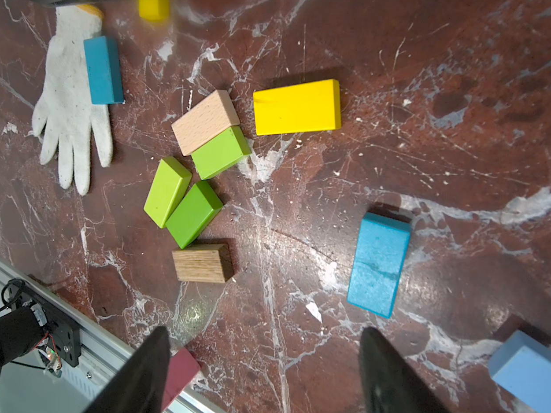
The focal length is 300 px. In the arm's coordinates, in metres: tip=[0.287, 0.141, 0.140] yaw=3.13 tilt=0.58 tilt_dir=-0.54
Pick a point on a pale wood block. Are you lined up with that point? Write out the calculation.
Pale wood block: pixel (212, 115)
Where the gripper would land: (359, 214)
Error right in the image ~ -0.118 m
Error up in the image ~ 0.062 m
Image right, in the arm's axes = (cos(yaw), sin(yaw)) = (cos(3.13), sin(3.13)) = (-1.000, 0.012)
Image up, in the arm's axes = (-sin(yaw), cos(yaw)) = (-0.012, -1.000)
Move = error right * image right + error up * image up = -0.118 * (-1.000, 0.012) + 0.062 * (-0.012, -1.000) = (0.117, -0.063) m
New position = tip + move = (0.287, 0.141) + (0.117, -0.063) = (0.404, 0.078) m
Length of the move = sqrt(0.117**2 + (-0.063)**2) = 0.133 m
Lined up (within 0.02 m)? 0.133 >= 0.02, so no
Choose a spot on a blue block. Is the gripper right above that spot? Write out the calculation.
Blue block: pixel (385, 234)
Where the gripper would land: (359, 214)
Error right in the image ~ 0.019 m
Error up in the image ~ -0.005 m
Image right, in the arm's axes = (cos(yaw), sin(yaw)) = (cos(3.13), sin(3.13)) = (-1.000, 0.012)
Image up, in the arm's axes = (-sin(yaw), cos(yaw)) = (-0.012, -1.000)
Move = error right * image right + error up * image up = 0.019 * (-1.000, 0.012) + (-0.005) * (-0.012, -1.000) = (-0.019, 0.005) m
New position = tip + move = (0.287, 0.141) + (-0.019, 0.005) = (0.268, 0.146) m
Length of the move = sqrt((-0.019)**2 + 0.005**2) = 0.01965 m
Lined up (within 0.02 m)? 0.01965 < 0.02, so yes
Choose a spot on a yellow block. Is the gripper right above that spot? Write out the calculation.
Yellow block: pixel (297, 108)
Where the gripper would land: (359, 214)
Error right in the image ~ -0.043 m
Error up in the image ~ 0.069 m
Image right, in the arm's axes = (cos(yaw), sin(yaw)) = (cos(3.13), sin(3.13)) = (-1.000, 0.012)
Image up, in the arm's axes = (-sin(yaw), cos(yaw)) = (-0.012, -1.000)
Move = error right * image right + error up * image up = -0.043 * (-1.000, 0.012) + 0.069 * (-0.012, -1.000) = (0.042, -0.070) m
New position = tip + move = (0.287, 0.141) + (0.042, -0.070) = (0.329, 0.071) m
Length of the move = sqrt(0.042**2 + (-0.070)**2) = 0.082 m
Lined up (within 0.02 m)? 0.082 >= 0.02, so no
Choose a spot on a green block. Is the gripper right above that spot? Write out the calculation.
Green block: pixel (200, 205)
Where the gripper would land: (359, 214)
Error right in the image ~ -0.133 m
Error up in the image ~ -0.011 m, ignoring height (the point only appears above the landing spot because of the viewpoint)
Image right, in the arm's axes = (cos(yaw), sin(yaw)) = (cos(3.13), sin(3.13)) = (-1.000, 0.012)
Image up, in the arm's axes = (-sin(yaw), cos(yaw)) = (-0.012, -1.000)
Move = error right * image right + error up * image up = -0.133 * (-1.000, 0.012) + (-0.011) * (-0.012, -1.000) = (0.133, 0.009) m
New position = tip + move = (0.287, 0.141) + (0.133, 0.009) = (0.420, 0.150) m
Length of the move = sqrt(0.133**2 + 0.009**2) = 0.133 m
Lined up (within 0.02 m)? 0.133 >= 0.02, so no
